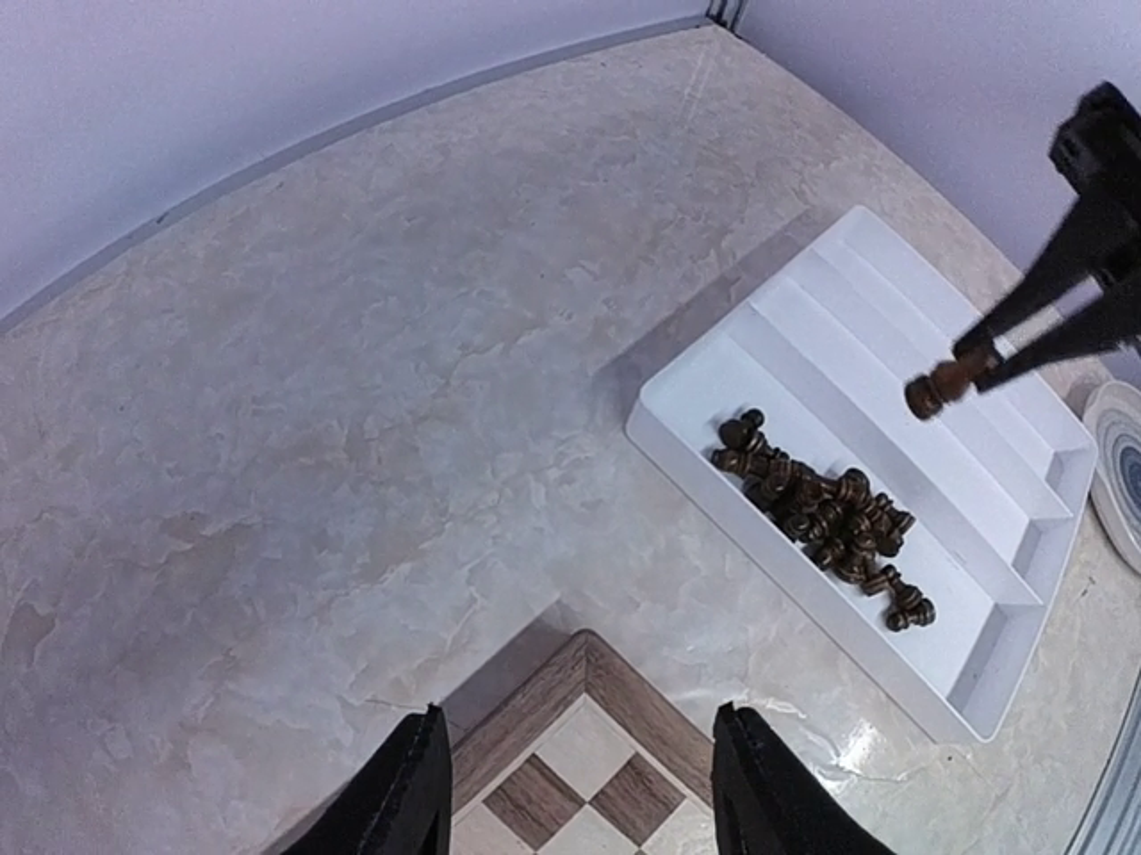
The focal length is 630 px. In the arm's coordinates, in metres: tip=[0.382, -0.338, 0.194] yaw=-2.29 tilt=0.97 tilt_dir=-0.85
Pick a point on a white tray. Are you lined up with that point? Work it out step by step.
White tray: pixel (995, 481)
Spot straight below the gripper: (511, 743)
Error right in the image ≈ 0.324 m
Error up in the image ≈ 0.137 m
Image right, in the arm's axes = (cos(yaw), sin(yaw)) = (cos(-2.29), sin(-2.29)) = (-0.659, -0.752)
Image up, in the arm's axes = (-sin(yaw), cos(yaw)) = (0.752, -0.659)
Move = error right × image right + error up × image up = 0.324 × (-0.659, -0.752) + 0.137 × (0.752, -0.659) = (-0.110, -0.334) m
New position = tip + move = (0.382, -0.338) + (-0.110, -0.334) = (0.272, -0.672) m
Length of the move = √((-0.110)² + (-0.334)²) = 0.352 m
Lined up (within 0.02 m)? 0.352 ≥ 0.02, so no
